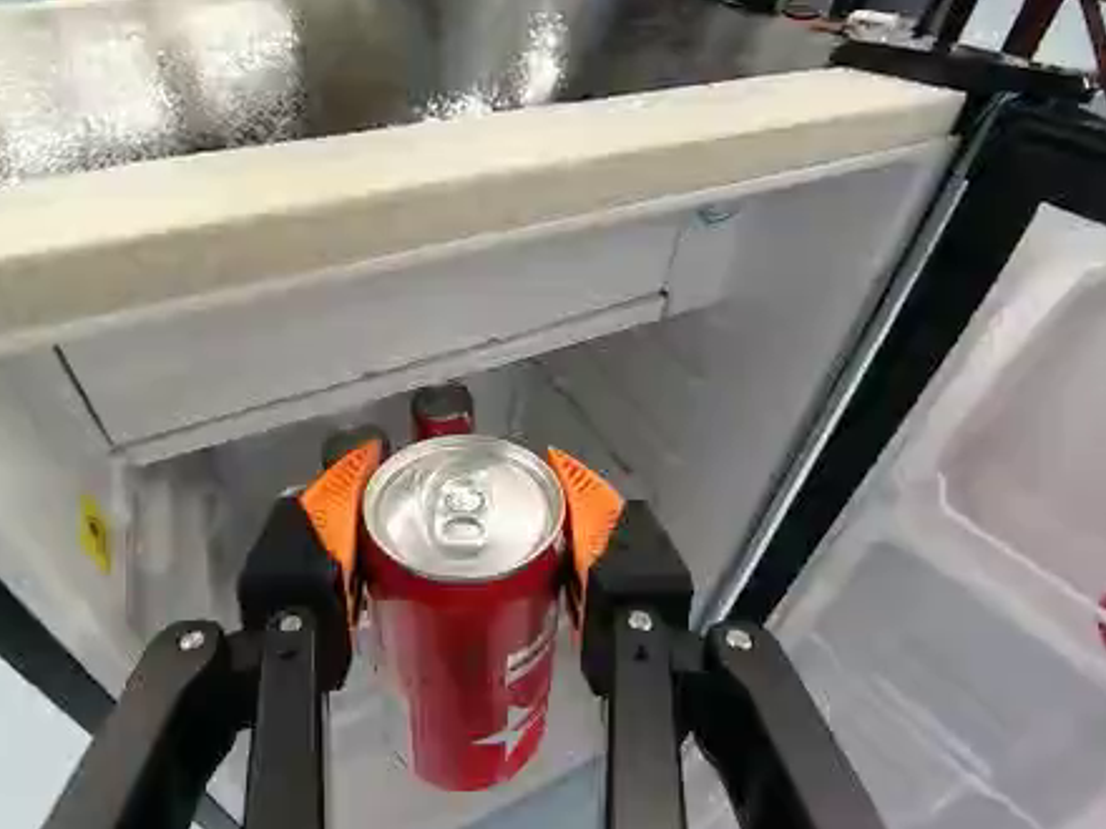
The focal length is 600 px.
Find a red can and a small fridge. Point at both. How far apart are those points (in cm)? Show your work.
Red can: pixel (461, 511), depth ≈ 15.2 cm
Small fridge: pixel (1031, 425), depth ≈ 27.5 cm
Offset in the image plane ≈ 26.3 cm
Depth offset = 27.5 − 15.2 = 12.3 cm
Straight-line distance = √(offset in the image plane² + depth offset²) = √(26.3² + 12.3²) = 29.0 cm
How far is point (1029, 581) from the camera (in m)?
0.256
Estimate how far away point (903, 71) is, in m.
0.271
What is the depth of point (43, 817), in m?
0.683
